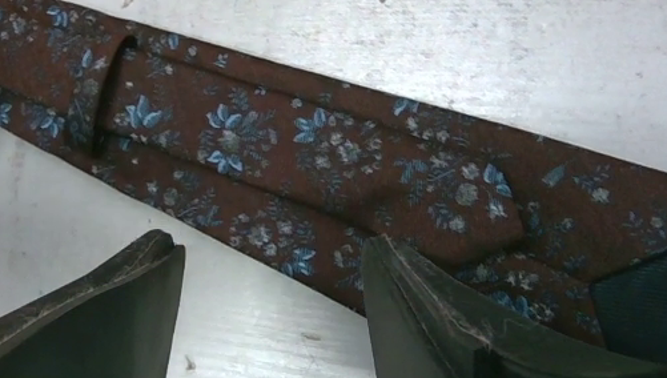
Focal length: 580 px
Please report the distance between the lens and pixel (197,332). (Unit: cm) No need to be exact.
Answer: 21 centimeters
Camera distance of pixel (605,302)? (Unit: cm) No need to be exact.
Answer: 17 centimeters
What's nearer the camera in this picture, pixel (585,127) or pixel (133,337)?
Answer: pixel (133,337)
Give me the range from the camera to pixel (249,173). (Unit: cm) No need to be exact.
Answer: 20 centimeters
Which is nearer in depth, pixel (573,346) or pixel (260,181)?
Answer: pixel (573,346)
